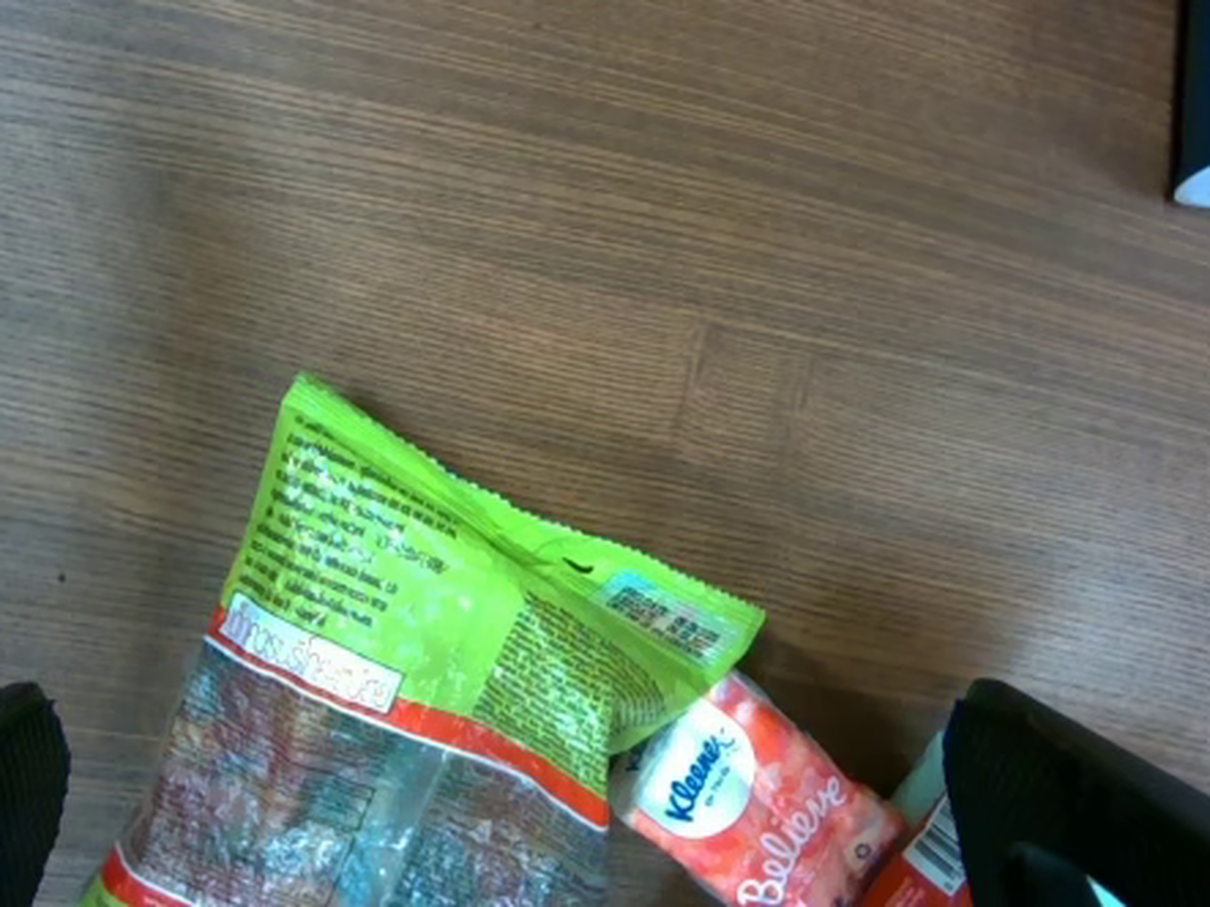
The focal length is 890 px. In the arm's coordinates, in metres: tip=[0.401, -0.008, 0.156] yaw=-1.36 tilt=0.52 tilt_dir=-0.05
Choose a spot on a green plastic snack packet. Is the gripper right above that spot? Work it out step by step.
Green plastic snack packet: at (457, 648)
Where the gripper would land: (428, 572)
Gap right in the picture ≈ 0.008 m
Gap up in the picture ≈ -0.019 m
Picture right, in the arm's axes = (cos(yaw), sin(yaw)) = (cos(-1.36), sin(-1.36)) = (0.209, -0.978)
Picture up, in the arm's axes = (-sin(yaw), cos(yaw)) = (0.978, 0.209)
Move = gap right × picture right + gap up × picture up = 0.008 × (0.209, -0.978) + (-0.019) × (0.978, 0.209) = (-0.017, -0.012) m
New position = tip + move = (0.401, -0.008) + (-0.017, -0.012) = (0.384, -0.020) m
Distance to move = √((-0.017)² + (-0.012)²) = 0.021 m
Lined up (within 0.02 m)? 0.021 ≥ 0.02, so no
